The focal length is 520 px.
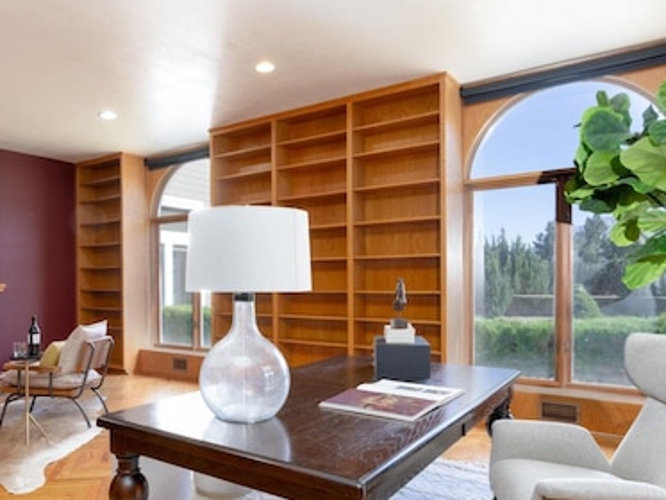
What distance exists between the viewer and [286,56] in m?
3.76

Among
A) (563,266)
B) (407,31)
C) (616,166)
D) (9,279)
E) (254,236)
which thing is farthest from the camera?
(9,279)

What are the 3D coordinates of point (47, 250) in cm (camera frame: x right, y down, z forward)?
(-362, 0, 610)

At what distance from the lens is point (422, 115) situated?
14.2 feet

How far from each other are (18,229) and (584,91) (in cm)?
588

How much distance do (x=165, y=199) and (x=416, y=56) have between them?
376 cm

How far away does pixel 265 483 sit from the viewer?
1.28m

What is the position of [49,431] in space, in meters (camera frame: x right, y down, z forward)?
(-2.09, 1.33, 3.45)

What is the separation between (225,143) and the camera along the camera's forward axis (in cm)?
541

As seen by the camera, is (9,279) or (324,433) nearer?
(324,433)

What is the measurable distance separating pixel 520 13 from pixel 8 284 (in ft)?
18.6

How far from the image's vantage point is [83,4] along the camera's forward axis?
287 centimetres

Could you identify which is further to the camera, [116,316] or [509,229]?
[116,316]

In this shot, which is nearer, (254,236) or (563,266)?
(254,236)

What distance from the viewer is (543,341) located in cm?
425

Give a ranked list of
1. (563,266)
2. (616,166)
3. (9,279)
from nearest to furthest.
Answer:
(616,166) < (563,266) < (9,279)

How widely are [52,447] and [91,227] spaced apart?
4.02 m

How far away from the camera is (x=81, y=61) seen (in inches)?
142

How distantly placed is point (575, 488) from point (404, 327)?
110cm

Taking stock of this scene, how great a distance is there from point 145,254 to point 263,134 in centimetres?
229

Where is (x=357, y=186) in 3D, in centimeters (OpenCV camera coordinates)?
(19, -54, 468)

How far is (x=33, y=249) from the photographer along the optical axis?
594 cm

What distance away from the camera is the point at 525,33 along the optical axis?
364 cm
